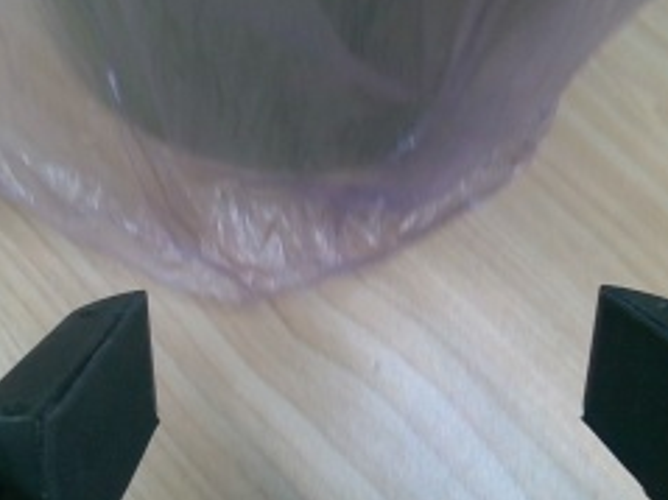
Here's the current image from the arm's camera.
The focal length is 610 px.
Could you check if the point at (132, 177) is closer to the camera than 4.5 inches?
no
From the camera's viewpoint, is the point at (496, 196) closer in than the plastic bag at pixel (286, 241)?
no
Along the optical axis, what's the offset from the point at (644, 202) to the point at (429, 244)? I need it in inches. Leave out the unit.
-1.3
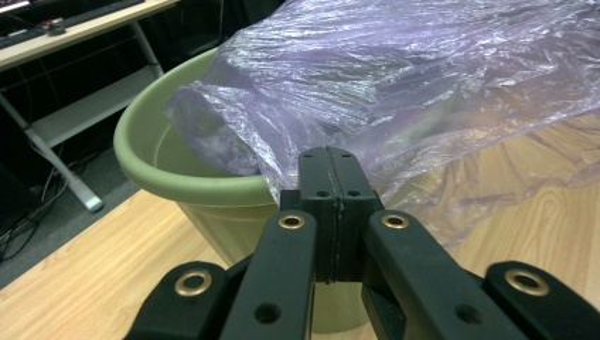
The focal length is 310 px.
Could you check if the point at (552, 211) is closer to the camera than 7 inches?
no
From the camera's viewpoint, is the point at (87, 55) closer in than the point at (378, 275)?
no
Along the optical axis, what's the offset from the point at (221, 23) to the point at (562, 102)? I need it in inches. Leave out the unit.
-70.3
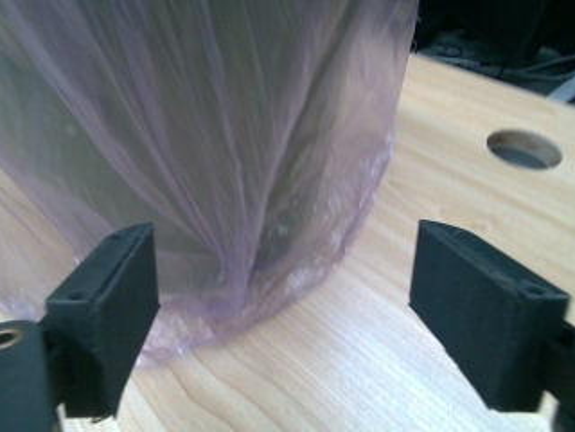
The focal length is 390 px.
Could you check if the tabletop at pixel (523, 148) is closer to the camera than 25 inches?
yes
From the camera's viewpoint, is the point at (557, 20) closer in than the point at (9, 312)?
no
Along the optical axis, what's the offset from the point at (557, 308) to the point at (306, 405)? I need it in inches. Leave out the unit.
4.2
